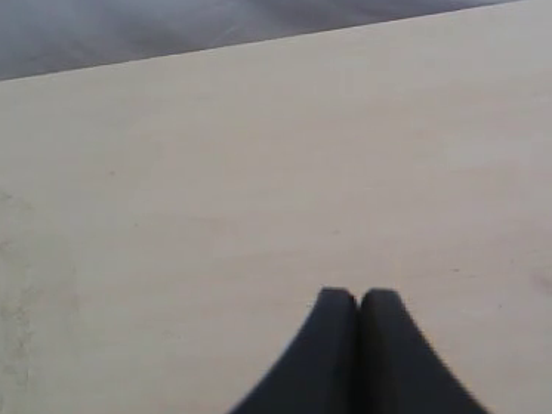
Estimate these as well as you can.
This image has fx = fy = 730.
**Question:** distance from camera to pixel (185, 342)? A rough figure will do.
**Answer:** 38 cm from the camera.

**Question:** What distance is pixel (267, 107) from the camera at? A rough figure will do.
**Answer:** 57 cm from the camera.

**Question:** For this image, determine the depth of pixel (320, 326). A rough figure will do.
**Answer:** About 10 cm.

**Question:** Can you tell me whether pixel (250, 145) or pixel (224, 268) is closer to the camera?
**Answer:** pixel (224, 268)

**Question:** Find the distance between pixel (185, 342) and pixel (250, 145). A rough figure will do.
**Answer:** Best guess: 18 cm.

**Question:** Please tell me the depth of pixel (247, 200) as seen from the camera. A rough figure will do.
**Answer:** I'd estimate 47 cm.

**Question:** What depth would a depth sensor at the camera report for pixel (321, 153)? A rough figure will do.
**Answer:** It's roughly 50 cm from the lens.

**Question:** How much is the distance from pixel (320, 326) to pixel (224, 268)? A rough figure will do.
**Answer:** 32 cm

